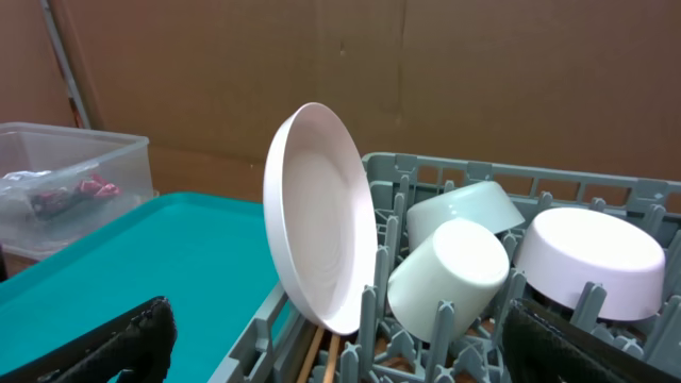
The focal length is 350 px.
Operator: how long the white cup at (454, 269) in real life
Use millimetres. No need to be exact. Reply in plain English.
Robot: Around 99mm, longest side.
